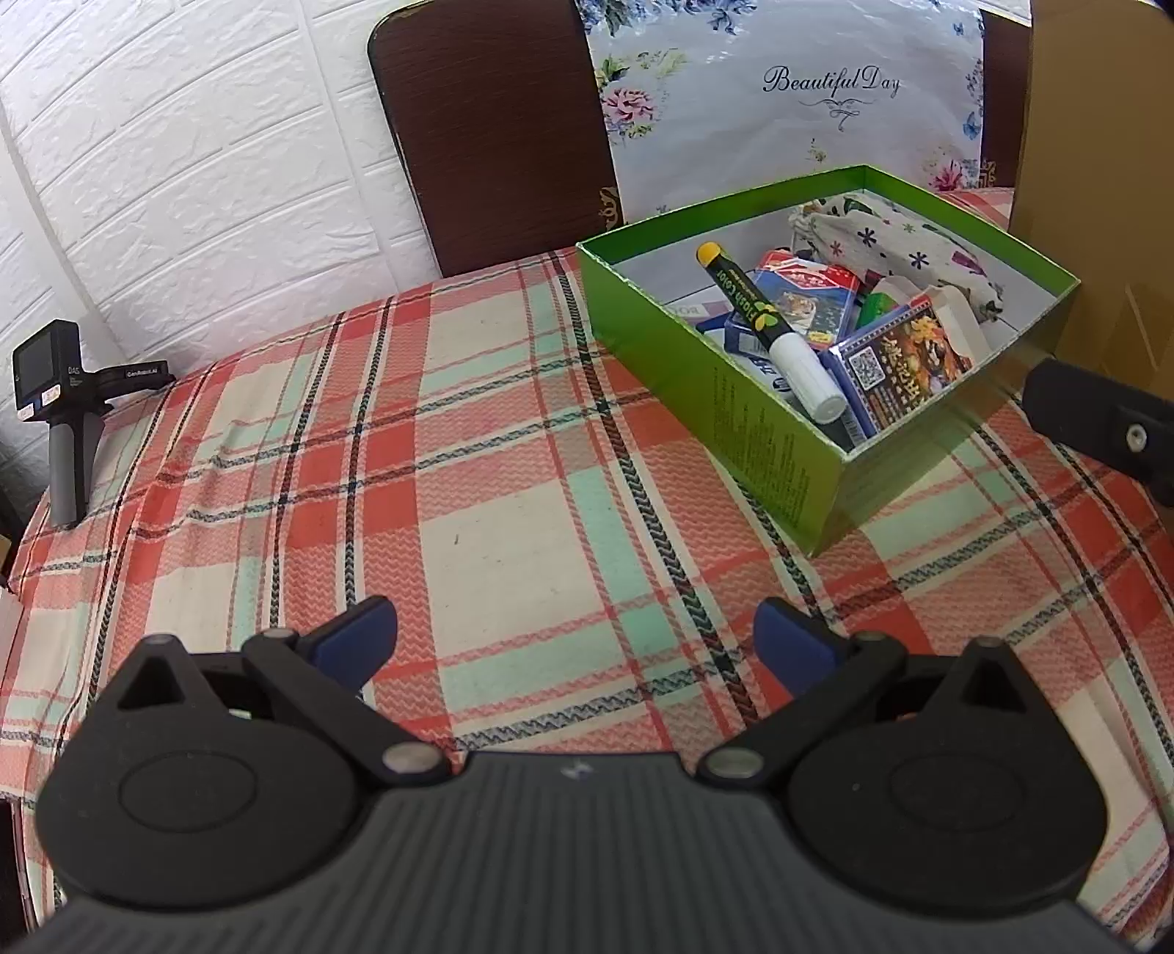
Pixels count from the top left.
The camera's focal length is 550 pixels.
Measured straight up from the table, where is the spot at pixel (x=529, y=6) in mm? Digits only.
221
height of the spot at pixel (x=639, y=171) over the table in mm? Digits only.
53
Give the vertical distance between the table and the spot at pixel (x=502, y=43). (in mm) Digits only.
193
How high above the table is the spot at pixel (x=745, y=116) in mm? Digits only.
95
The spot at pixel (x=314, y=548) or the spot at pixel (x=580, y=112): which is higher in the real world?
spot at pixel (x=580, y=112)
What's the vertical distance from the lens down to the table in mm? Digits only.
209
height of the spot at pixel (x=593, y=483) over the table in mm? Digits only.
0
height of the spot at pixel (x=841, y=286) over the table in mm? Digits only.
54
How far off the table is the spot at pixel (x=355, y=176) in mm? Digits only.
111
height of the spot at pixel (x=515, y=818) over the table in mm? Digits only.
148
